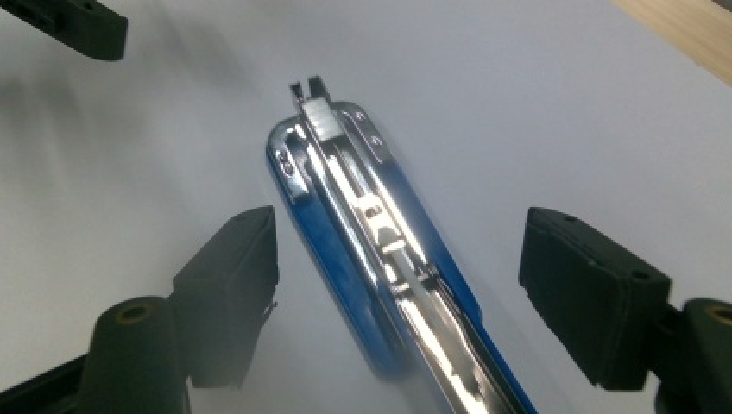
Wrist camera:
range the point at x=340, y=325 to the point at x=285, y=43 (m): 0.184
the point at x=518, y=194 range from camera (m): 0.186
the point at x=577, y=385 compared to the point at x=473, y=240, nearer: point at x=577, y=385
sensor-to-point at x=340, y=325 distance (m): 0.157
